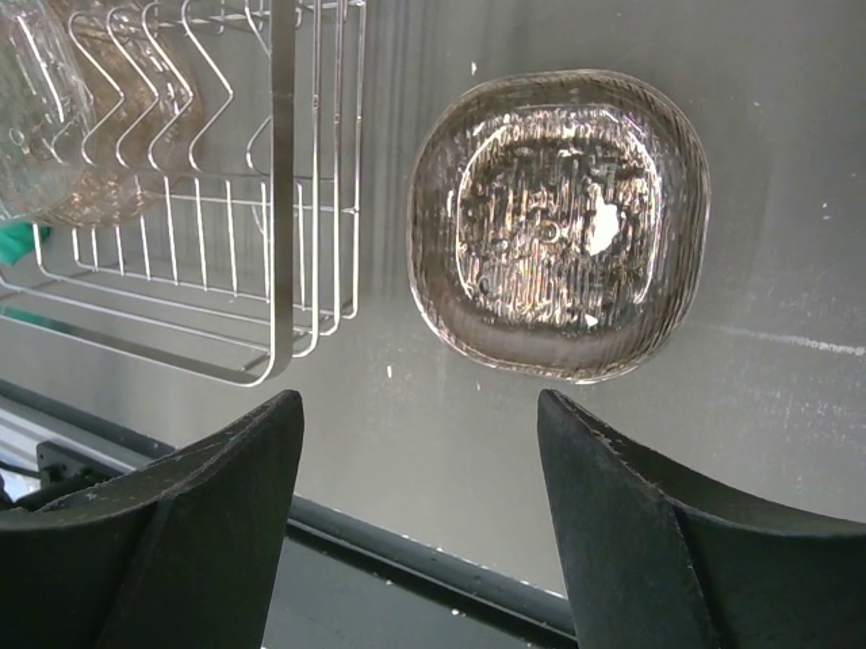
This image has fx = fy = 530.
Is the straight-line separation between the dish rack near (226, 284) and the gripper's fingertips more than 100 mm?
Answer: yes
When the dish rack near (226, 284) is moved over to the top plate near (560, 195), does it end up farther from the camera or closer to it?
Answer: closer
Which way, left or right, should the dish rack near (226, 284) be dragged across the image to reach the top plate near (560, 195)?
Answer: right
